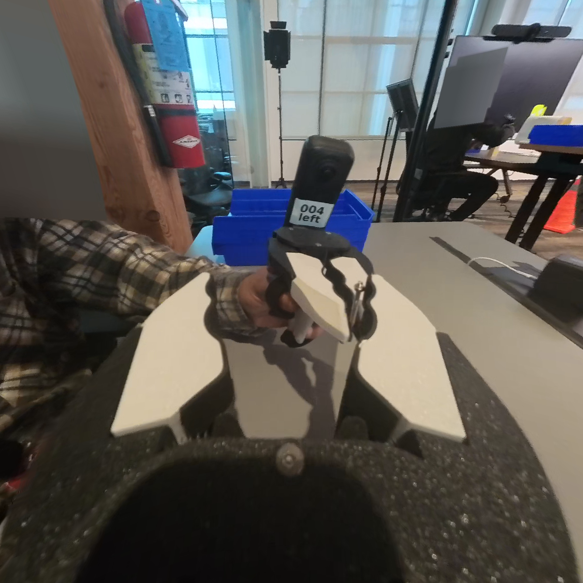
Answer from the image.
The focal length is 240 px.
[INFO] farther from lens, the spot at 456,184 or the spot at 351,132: The spot at 351,132
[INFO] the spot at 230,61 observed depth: 3.628 metres
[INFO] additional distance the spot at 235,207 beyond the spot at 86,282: 0.281 metres
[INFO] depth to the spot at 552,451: 0.211 metres
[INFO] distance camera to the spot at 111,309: 0.345 metres
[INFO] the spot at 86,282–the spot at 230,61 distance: 4.786 metres
